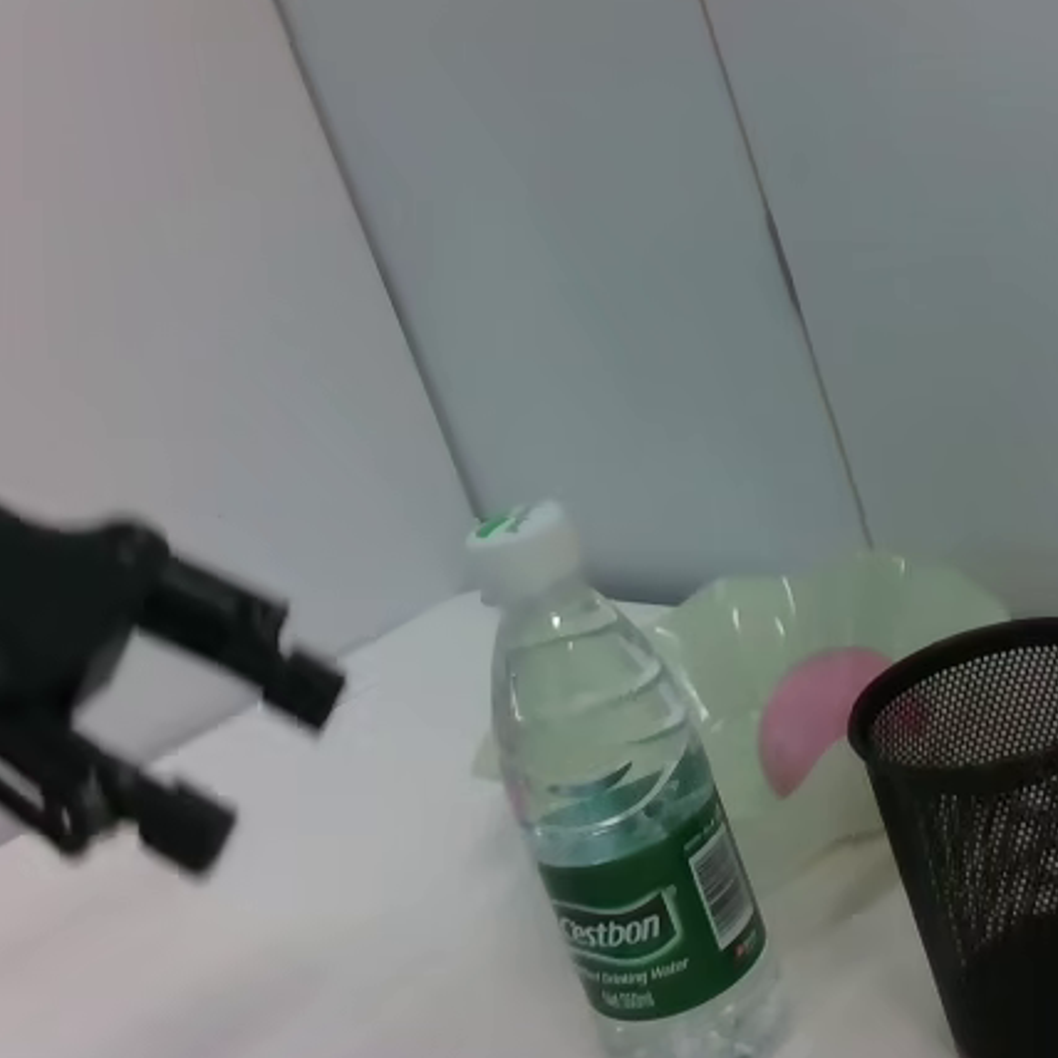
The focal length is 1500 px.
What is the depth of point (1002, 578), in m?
0.681
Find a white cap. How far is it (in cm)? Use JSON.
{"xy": [526, 551], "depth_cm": 41.7}
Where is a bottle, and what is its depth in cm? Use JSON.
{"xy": [613, 799], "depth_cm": 42.9}
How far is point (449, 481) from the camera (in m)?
1.029
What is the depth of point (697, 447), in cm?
81.4
